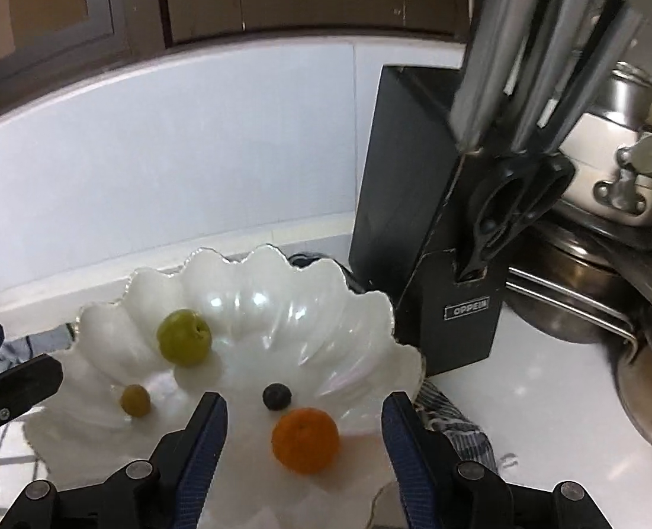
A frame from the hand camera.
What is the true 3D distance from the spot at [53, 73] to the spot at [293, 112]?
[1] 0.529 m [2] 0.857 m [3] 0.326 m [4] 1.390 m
[3] 0.326 m
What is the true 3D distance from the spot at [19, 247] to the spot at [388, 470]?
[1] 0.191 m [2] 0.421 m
[2] 0.421 m
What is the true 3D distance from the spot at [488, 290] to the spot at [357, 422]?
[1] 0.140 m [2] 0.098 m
[1] 0.140 m
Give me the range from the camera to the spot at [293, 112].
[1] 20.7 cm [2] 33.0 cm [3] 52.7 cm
[2] 33.0 cm
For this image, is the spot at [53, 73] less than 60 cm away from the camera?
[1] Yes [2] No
[1] Yes
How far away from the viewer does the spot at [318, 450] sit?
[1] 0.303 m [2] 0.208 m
[2] 0.208 m
